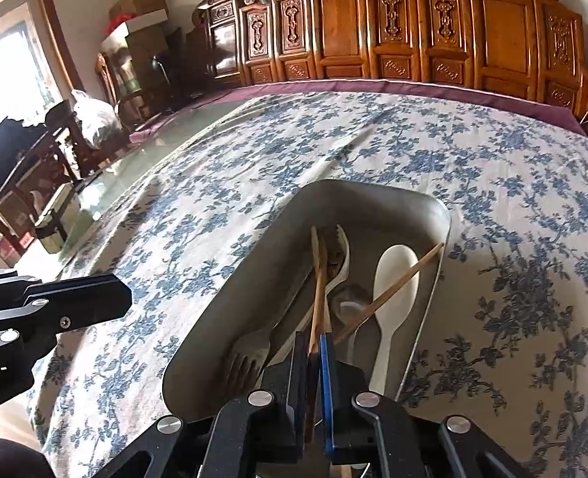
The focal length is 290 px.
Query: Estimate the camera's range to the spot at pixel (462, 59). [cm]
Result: Somewhere near 84.8 cm.
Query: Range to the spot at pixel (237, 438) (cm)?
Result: About 6.0 cm.
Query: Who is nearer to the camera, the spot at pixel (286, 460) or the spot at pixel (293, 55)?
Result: The spot at pixel (286, 460) is closest.
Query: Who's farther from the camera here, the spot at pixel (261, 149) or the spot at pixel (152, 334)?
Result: It's the spot at pixel (261, 149).
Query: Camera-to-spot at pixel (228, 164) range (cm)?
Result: Roughly 44.5 cm from the viewpoint.
